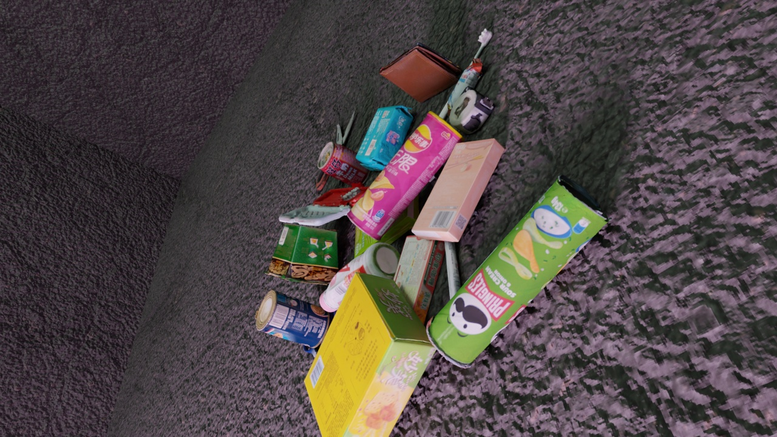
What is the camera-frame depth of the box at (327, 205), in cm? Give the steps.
Edges: (290, 223), (365, 186)
True size across the view ≈ 16.2 cm
Size in the image = √((365 − 290)² + (223 − 186)²) = 84 px
Focal length ≈ 560 px
Depth = focal length × true size / size in the image = 560 × 16.2 / 84 = 108.0 cm
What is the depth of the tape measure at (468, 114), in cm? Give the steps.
Edges: (481, 94), (456, 130)
True size across the view ≈ 6.8 cm
Size in the image = √((481 − 456)² + (130 − 94)²) = 44 px
Depth = focal length × true size / size in the image = 560 × 6.8 / 44 = 86.5 cm
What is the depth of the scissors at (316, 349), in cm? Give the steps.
Edges: (334, 312), (308, 354)
True size across the view ≈ 9.0 cm
Size in the image = √((334 − 308)² + (354 − 312)²) = 49 px
Depth = focal length × true size / size in the image = 560 × 9.0 / 49 = 102.9 cm
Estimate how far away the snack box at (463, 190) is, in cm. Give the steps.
Edges: (483, 139), (433, 240)
True size across the view ≈ 15.9 cm
Size in the image = √((483 − 433)² + (240 − 139)²) = 113 px
Depth = focal length × true size / size in the image = 560 × 15.9 / 113 = 78.8 cm
